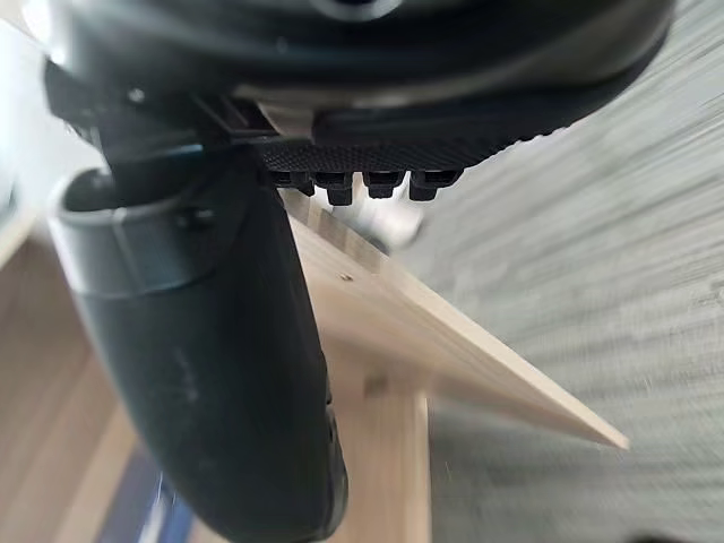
* **farthest of the spot at pixel (552, 344) and the spot at pixel (313, 526):** spot at pixel (552, 344)
* **the spot at pixel (313, 526) ↔ the spot at pixel (550, 108) distance (cm):** 10.1
* **proximity winner the spot at pixel (682, 146) vs the spot at pixel (550, 108):** spot at pixel (550, 108)
* **the spot at pixel (583, 250) depth from viewpoint (cm):** 76.1
* **the spot at pixel (292, 34) range from camera (cm):** 4.3
* **the spot at pixel (552, 344) ↔ the spot at pixel (583, 250) distance (cm):** 22.7
* **the spot at pixel (675, 36) z-depth (cm):** 85.6
* **est. distance the spot at pixel (292, 34) to the spot at pixel (675, 36) (cm):** 128.2
